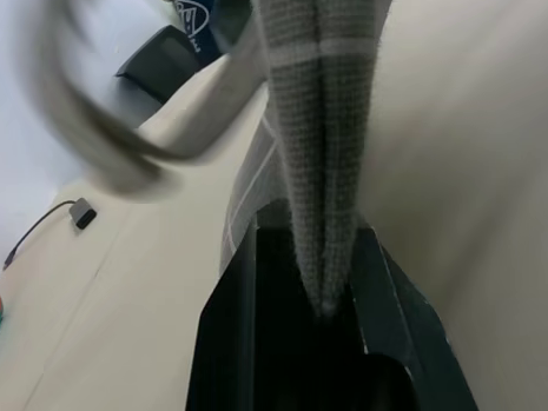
**Question:** How far into the scene is the surface at 352,295, counting from the camera? In inches, please. Tell me briefly.
**Answer:** Roughly 2.4 inches.

**Question:** Estimate how far from the lens the surface at 314,220 is. In inches, please. Tell me briefly.
**Answer:** 2.4 inches, roughly.

**Question:** distance camera the surface at 15,247
In inches, please. Tell me briefly.
**Answer:** I'd say 25.4 inches.

**Question:** How big is the depth gap between the surface at 483,37 and the surface at 288,269? In inches, please. Tell me briefly.
**Answer:** Around 7.1 inches deeper.

**Question:** camera to the surface at 372,41 distance pls
In inches, please. Tell me briefly.
**Answer:** I'd say 2.3 inches.

**Question:** Quick sanity check: the surface at 289,30 more than 5.4 inches out from the camera?
**Answer:** no

